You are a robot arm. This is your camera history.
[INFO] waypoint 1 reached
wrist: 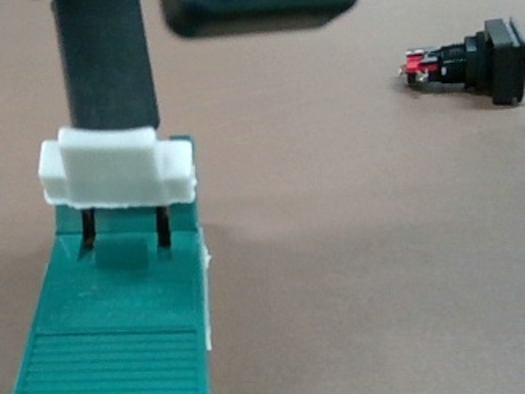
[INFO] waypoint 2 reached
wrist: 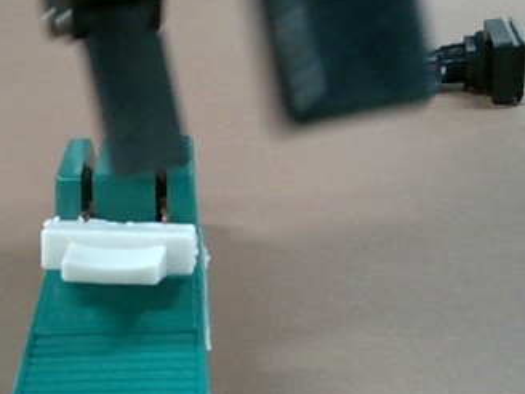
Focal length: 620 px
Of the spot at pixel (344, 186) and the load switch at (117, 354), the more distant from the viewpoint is the spot at pixel (344, 186).
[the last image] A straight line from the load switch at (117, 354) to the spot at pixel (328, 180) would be 15.7 centimeters long.
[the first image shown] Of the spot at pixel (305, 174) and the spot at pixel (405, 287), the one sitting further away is the spot at pixel (305, 174).
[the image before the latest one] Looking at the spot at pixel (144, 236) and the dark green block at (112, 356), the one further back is the spot at pixel (144, 236).
